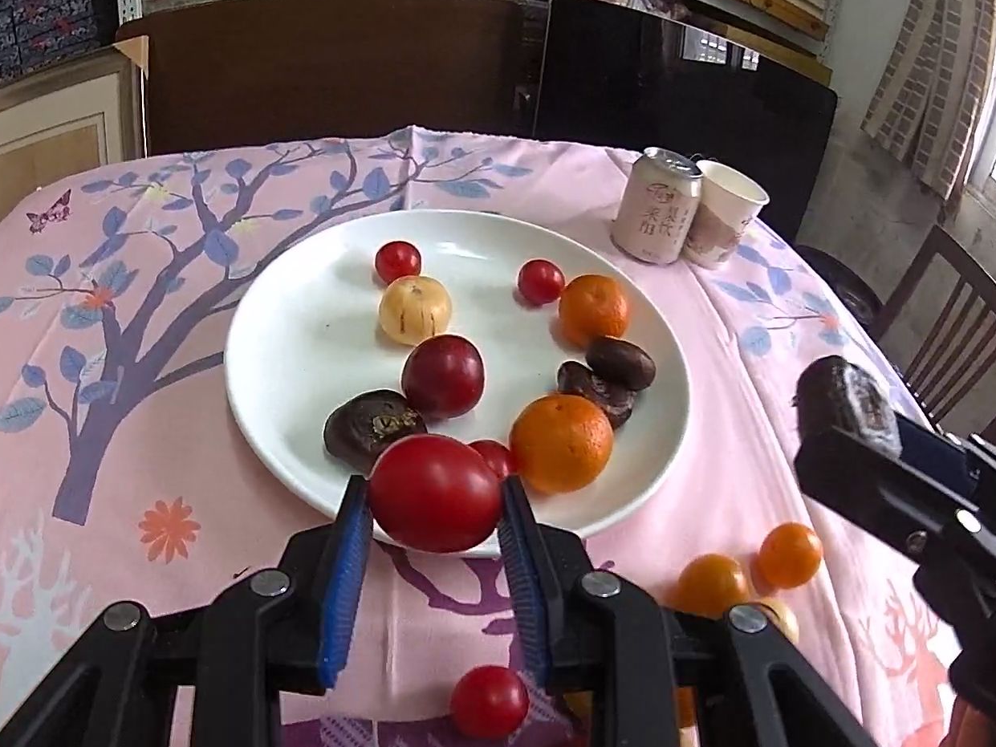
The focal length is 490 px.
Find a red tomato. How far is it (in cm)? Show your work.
Pixel: (432, 494)
Edge pixels: (368, 493), (499, 493)
Apparent span = 499 - 368 = 131 px
Real span ≈ 3.0 cm
Distance = focal length · real span / apparent span = 490 · 3.0 / 131 = 11.2 cm
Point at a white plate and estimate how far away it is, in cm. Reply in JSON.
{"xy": [303, 343], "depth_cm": 28.0}
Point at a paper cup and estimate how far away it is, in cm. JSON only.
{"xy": [731, 201], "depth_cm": 34.3}
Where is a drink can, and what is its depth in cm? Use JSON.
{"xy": [664, 187], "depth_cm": 34.3}
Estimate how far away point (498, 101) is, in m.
0.996
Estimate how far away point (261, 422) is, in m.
0.215
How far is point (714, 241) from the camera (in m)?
0.379
